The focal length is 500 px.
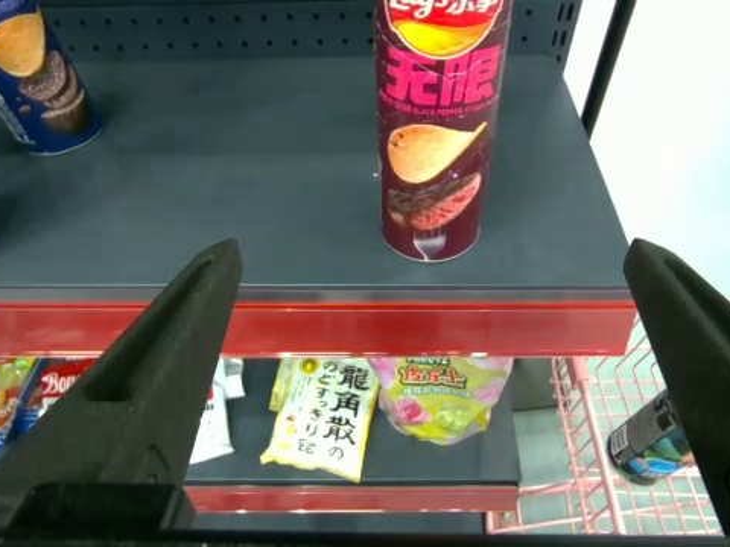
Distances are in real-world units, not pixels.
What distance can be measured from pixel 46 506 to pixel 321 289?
0.782 feet

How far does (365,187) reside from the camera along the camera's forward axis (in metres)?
0.36

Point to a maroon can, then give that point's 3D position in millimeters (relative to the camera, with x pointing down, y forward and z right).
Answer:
[432, 137], at (-64, 236, 32)

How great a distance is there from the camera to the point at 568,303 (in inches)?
11.60

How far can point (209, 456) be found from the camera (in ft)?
2.20

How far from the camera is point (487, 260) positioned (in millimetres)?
309

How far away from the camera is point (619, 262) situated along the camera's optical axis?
11.87 inches

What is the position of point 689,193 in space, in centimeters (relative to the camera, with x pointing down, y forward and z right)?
(-29.2, 177.2, 118.8)

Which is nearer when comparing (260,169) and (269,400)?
(260,169)

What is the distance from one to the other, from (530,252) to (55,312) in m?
0.29

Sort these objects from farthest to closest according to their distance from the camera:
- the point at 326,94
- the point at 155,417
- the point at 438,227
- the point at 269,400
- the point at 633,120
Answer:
the point at 633,120 > the point at 269,400 > the point at 326,94 > the point at 438,227 > the point at 155,417

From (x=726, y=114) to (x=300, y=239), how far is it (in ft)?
7.75

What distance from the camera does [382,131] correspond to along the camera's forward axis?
0.834ft

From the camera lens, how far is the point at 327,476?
647mm

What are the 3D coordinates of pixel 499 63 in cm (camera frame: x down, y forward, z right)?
(-9.3, 21.8, 6.0)

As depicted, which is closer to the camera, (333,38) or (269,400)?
(333,38)

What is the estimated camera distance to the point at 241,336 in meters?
0.31

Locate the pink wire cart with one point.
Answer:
(622, 442)

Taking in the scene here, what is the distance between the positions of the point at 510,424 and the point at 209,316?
2.098 ft
